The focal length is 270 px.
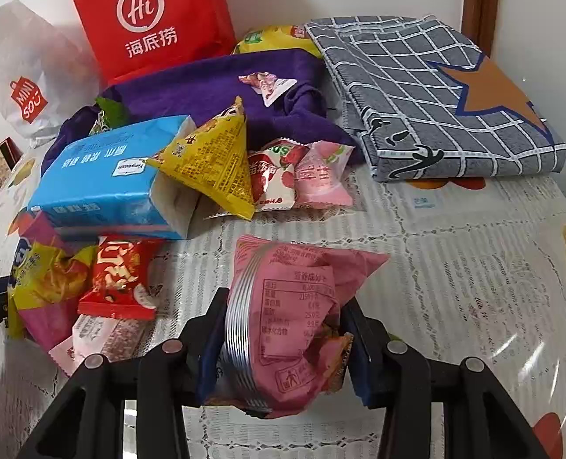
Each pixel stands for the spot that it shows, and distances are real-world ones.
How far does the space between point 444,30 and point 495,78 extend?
4.55 inches

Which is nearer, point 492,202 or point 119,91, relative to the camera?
point 492,202

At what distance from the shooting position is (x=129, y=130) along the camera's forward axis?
180 millimetres

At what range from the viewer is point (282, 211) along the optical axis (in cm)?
19.3

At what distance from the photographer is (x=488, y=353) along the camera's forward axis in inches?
4.38

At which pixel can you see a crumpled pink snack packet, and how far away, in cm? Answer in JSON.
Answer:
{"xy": [292, 306], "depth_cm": 8.3}

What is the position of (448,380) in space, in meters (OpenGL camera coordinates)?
(0.052, -0.047, -0.063)

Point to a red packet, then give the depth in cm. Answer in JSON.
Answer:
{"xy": [121, 275], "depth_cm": 14.4}

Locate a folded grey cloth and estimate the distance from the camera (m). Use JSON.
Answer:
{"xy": [433, 95], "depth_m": 0.237}

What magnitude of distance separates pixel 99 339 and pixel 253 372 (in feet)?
0.371

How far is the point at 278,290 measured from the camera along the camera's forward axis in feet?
0.278

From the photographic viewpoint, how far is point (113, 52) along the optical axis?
0.308 m

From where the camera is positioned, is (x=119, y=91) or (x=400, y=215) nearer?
(x=400, y=215)

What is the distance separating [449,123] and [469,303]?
6.42 inches

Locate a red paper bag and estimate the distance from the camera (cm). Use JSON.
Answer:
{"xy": [156, 12], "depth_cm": 26.4}

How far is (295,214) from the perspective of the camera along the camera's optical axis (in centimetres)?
19.1

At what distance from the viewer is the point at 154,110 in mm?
321

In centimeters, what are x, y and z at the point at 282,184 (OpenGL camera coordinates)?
(0.0, 2.8, -16.9)

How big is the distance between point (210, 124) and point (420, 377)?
0.565 feet

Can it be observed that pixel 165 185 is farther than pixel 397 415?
Yes

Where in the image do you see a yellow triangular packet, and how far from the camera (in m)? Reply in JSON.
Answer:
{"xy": [213, 161], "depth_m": 0.154}

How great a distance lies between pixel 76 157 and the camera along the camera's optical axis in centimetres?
17.4
